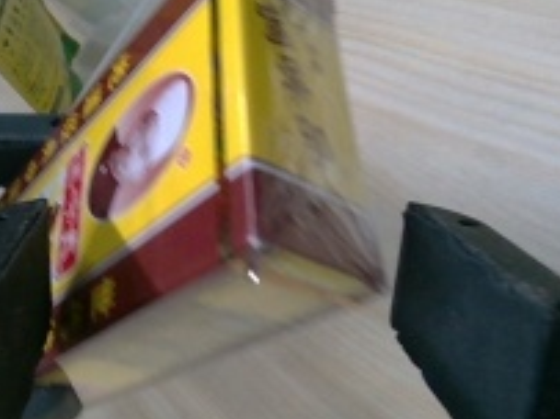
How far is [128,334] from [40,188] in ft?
0.178

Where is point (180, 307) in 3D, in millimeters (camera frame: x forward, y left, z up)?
(82, 14, -13)

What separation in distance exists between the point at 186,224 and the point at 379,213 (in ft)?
0.499

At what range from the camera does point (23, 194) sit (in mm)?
135

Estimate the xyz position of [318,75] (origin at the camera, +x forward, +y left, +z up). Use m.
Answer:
(0.095, -0.006, 0.021)

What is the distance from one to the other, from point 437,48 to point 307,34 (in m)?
0.161

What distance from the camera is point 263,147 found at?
0.255ft

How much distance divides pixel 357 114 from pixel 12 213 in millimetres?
182

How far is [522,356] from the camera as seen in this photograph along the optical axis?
73 mm

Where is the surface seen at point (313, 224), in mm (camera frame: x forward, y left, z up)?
(79, -4, -2)

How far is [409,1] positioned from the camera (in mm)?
263

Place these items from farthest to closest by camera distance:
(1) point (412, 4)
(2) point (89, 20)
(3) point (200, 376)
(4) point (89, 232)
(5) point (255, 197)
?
(2) point (89, 20) > (1) point (412, 4) > (3) point (200, 376) > (4) point (89, 232) > (5) point (255, 197)

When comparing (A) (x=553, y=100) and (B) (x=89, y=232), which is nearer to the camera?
(B) (x=89, y=232)

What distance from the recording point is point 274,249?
0.072 m

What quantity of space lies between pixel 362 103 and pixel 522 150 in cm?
6.6

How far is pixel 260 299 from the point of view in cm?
8.0

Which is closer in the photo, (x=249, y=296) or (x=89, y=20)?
(x=249, y=296)

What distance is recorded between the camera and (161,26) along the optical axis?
4.03 inches

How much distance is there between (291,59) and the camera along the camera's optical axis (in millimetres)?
91

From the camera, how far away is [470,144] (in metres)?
0.220

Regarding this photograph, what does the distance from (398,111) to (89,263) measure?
0.170 meters

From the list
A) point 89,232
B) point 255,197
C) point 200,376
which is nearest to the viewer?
point 255,197
